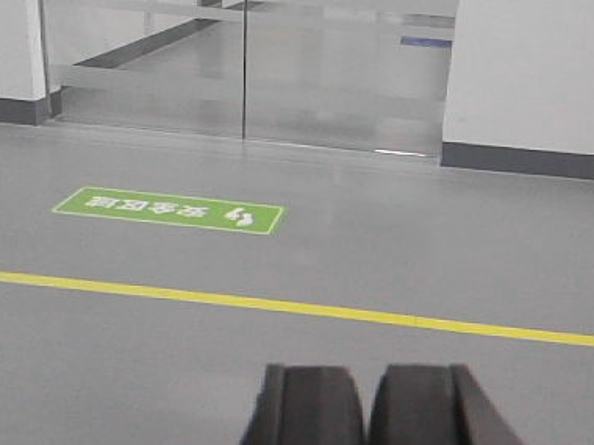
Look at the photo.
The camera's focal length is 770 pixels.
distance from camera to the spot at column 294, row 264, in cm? 236 centimeters
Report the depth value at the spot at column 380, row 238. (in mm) 2565 millimeters
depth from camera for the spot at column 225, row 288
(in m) 2.20 meters
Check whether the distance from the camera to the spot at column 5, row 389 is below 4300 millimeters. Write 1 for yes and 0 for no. 1
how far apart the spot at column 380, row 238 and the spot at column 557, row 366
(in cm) 85 centimeters
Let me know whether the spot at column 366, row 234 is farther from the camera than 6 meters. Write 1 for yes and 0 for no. 0
